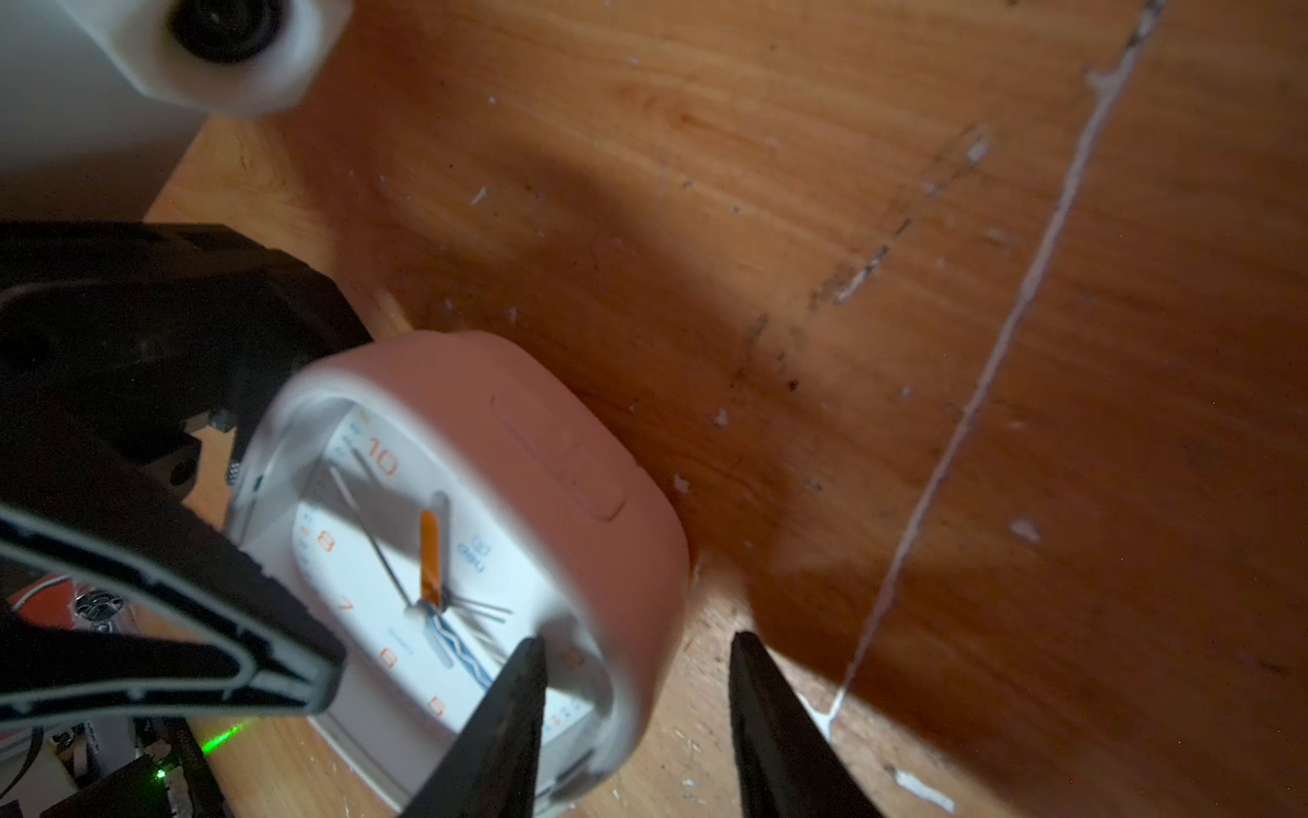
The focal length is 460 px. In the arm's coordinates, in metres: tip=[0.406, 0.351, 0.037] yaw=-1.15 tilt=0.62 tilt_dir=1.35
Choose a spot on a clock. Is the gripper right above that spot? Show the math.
Clock: pixel (443, 504)
Spot straight below the gripper: (643, 660)
Offset right in the picture ≈ -0.047 m
Offset up in the picture ≈ 0.027 m
Picture right, in the arm's axes = (cos(yaw), sin(yaw)) = (cos(-1.15), sin(-1.15)) = (0.408, -0.913)
Picture up, in the arm's axes = (-sin(yaw), cos(yaw)) = (0.913, 0.408)
Move = offset right * picture right + offset up * picture up = -0.047 * (0.408, -0.913) + 0.027 * (0.913, 0.408) = (0.005, 0.054) m
Target = tip + move = (0.406, 0.351) + (0.005, 0.054) = (0.411, 0.405) m
Length of the move = sqrt(0.005^2 + 0.054^2) = 0.054 m
Lined up (within 0.02 m)? 0.054 >= 0.02, so no
